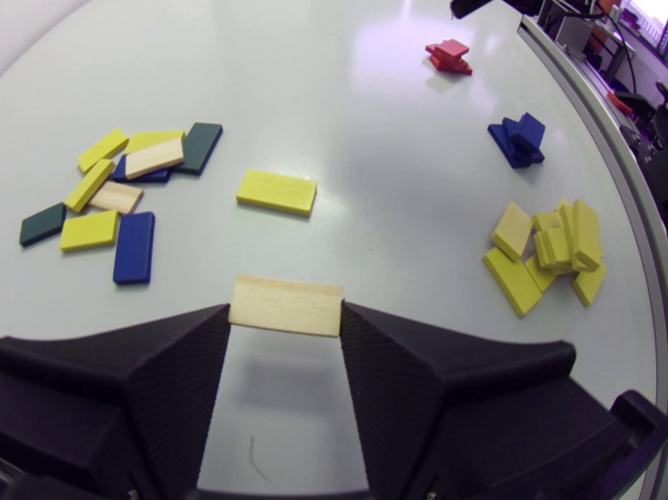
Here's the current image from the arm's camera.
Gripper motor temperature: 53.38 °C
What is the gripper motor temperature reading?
53.38 °C
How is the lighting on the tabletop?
The tabletop is brightly lit, with some glare and a purplish reflection near the top.
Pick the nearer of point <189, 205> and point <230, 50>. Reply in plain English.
Point <189, 205>, it seems.
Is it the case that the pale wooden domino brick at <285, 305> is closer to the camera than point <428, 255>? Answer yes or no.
Yes.
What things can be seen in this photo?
Coloured blocks, a white table, black gripper fingers, cables
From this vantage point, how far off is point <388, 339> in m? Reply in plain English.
It's roughly 0.084 meters from the lens.
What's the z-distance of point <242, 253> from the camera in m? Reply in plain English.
That's 0.158 meters.
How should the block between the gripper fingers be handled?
Hold it firmly but gently, and lower it slowly
